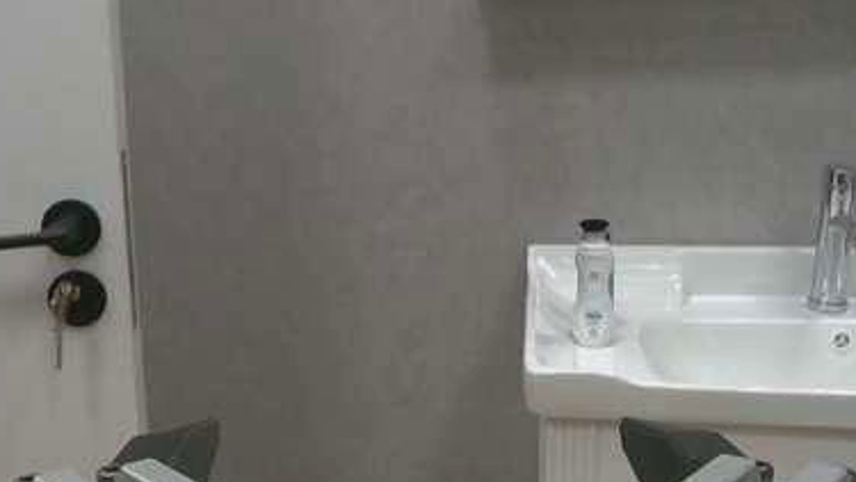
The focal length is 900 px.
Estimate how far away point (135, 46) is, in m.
1.28
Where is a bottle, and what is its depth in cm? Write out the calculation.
Pixel: (592, 327)
Edge pixels: (593, 220), (593, 346)
Size in the image = 346 - 220 = 126 px
Physical size ~ 14.6 cm
Depth = focal length * physical size / size in the image = 900 * 14.6 / 126 = 104.3 cm
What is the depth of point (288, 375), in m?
1.39
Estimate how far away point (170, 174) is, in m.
1.35
